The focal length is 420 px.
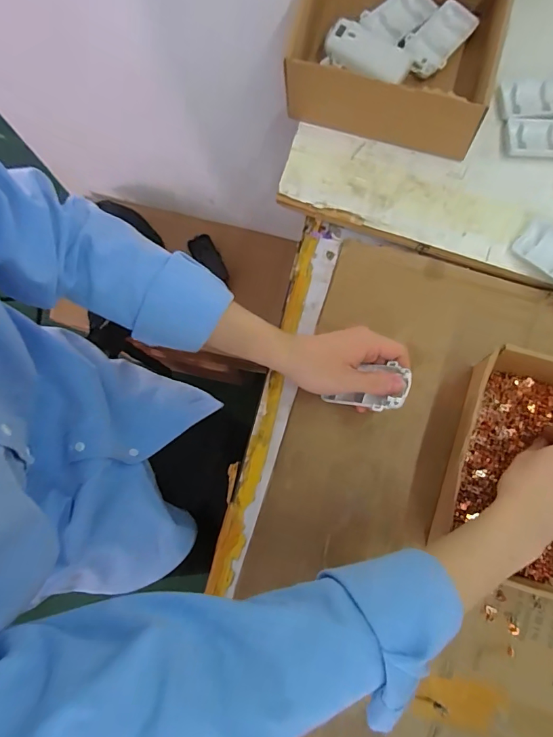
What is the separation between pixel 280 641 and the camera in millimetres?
230

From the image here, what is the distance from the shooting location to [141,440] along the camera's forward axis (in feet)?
1.678

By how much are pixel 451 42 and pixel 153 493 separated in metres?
0.626

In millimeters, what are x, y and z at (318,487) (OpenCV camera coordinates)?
(47, 131, 429)

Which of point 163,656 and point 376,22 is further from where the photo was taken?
point 376,22

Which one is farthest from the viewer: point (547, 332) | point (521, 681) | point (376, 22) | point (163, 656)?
point (376, 22)

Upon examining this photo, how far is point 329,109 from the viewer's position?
0.491 m

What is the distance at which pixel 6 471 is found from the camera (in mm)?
290

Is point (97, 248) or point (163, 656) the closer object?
point (163, 656)

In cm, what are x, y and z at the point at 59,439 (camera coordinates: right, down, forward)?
(-23.6, 8.5, 48.2)

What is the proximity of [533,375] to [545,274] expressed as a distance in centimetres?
11.2

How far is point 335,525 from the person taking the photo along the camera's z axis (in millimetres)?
414

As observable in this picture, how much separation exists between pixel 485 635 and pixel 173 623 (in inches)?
12.49

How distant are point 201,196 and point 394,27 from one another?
451mm

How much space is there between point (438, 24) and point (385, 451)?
487 mm

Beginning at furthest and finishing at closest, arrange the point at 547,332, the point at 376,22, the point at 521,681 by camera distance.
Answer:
the point at 376,22
the point at 547,332
the point at 521,681

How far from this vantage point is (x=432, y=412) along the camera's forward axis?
1.419 ft

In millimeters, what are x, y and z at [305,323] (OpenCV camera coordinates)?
(37, -45, 489)

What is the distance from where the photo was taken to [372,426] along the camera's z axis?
0.435 meters

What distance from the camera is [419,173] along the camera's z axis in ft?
1.614

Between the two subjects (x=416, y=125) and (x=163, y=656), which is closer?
(x=163, y=656)

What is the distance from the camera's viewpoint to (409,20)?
52.5 cm

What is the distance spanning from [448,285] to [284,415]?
0.773ft
